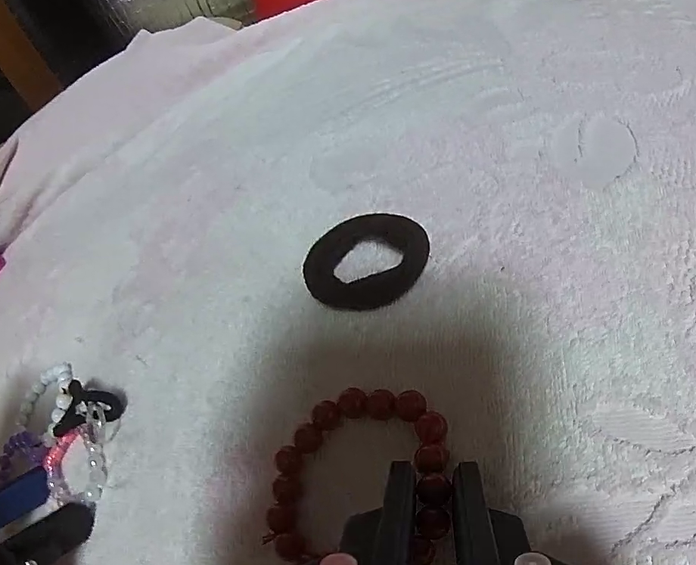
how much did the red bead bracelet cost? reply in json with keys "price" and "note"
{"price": null, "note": "can't tell the price from the photo"}
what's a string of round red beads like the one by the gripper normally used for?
it's normally worn around the wrist as jewelry.
Compute the depth of the point at [636, 169] in camera coordinates. [millimetres] A rough figure will do. Return JSON.
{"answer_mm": 169}
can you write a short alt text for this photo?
a robot gripper reaches over some beaded jewelry and a black fabric ring on a pale, soft cloth.
